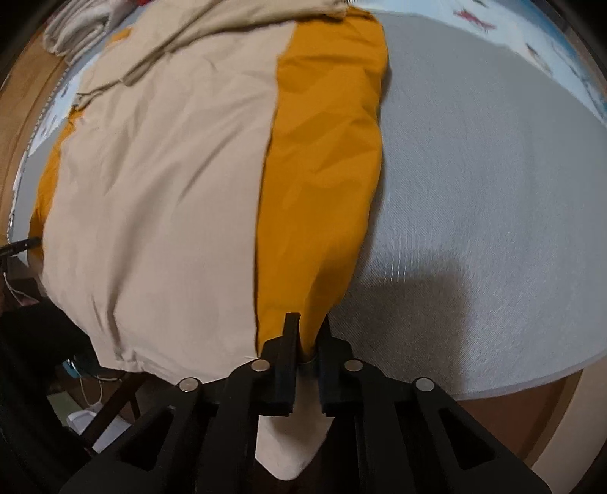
depth from camera for the surface at (189, 386)
Measure in centimetres. Number only. 6.7
Give me the depth of the surface at (261, 398). Measure in centimetres. Number only. 6.9
How far away from the viewer does the surface at (345, 392) sit, in centimetres? Number only. 7.0
What distance separates the surface at (189, 386) from the surface at (382, 388), in centimetres? Number only. 6.6
Say the depth of the surface at (257, 374). Measure in centimetres. Number only. 7.4
